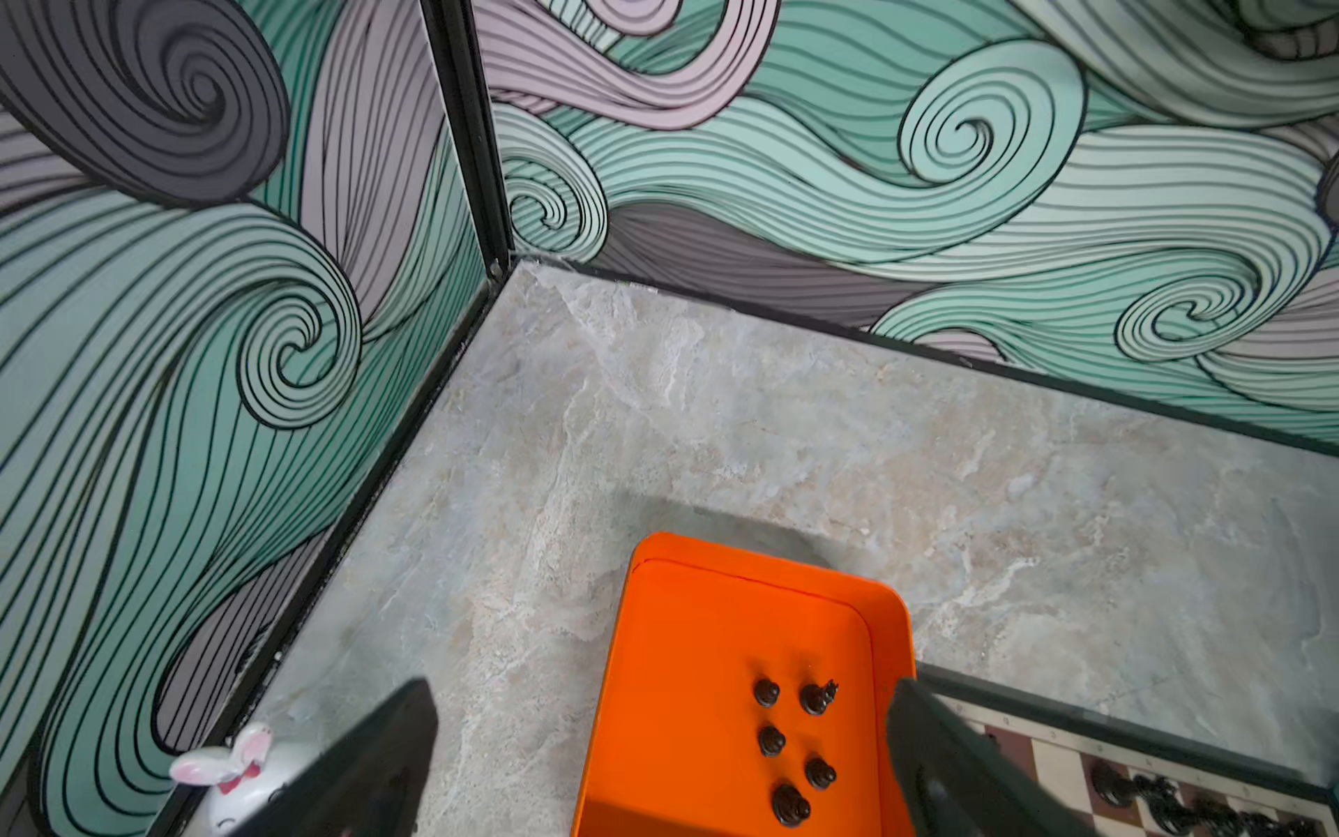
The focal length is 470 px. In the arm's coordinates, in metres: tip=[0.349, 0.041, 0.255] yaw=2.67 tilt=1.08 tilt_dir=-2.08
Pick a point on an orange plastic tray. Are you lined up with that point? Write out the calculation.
Orange plastic tray: at (727, 617)
Spot straight below the gripper: (624, 758)
Error right in the picture ≈ 0.072 m
Error up in the picture ≈ 0.081 m
Picture right, in the arm's axes = (cos(yaw), sin(yaw)) = (cos(2.67), sin(2.67)) = (-0.891, 0.454)
Picture up, in the arm's axes = (-sin(yaw), cos(yaw)) = (-0.454, -0.891)
Move = error right × picture right + error up × picture up = 0.072 × (-0.891, 0.454) + 0.081 × (-0.454, -0.891) = (-0.101, -0.039) m
New position = tip + move = (0.349, 0.041) + (-0.101, -0.039) = (0.248, 0.002) m
Length of the move = √((-0.101)² + (-0.039)²) = 0.108 m
Lined up (within 0.02 m)? 0.108 ≥ 0.02, so no
